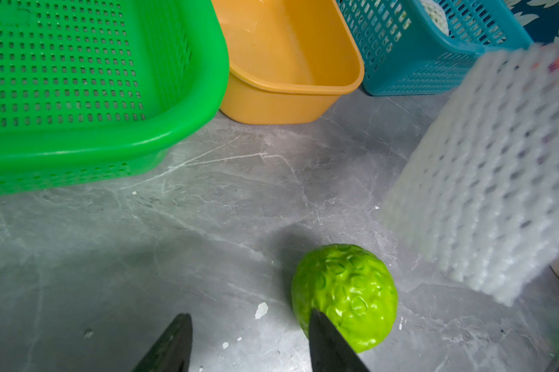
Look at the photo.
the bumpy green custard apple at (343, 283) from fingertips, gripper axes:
6 cm right, 2 cm down, 4 cm forward
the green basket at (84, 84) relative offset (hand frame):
15 cm left, 8 cm up, 15 cm forward
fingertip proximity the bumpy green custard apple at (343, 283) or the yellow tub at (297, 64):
the bumpy green custard apple
